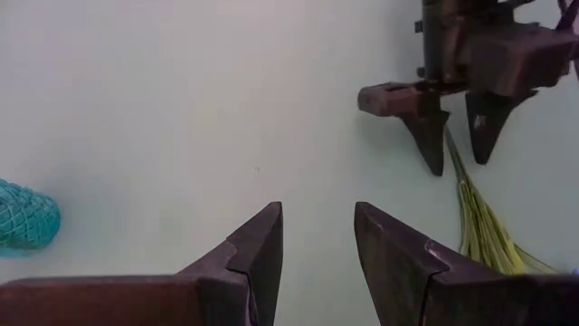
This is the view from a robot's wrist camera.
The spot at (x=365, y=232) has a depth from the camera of 9.3 centimeters.
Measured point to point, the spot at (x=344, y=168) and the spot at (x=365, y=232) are 21.7 centimeters apart.
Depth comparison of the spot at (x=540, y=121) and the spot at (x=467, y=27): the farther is the spot at (x=540, y=121).
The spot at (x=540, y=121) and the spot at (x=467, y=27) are 21.8 centimeters apart.
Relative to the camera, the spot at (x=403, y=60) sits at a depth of 36.4 centimeters.
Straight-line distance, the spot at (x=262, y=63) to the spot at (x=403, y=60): 17.5 centimeters.
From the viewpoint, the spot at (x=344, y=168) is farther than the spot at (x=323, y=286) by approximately 4.1 centimeters.
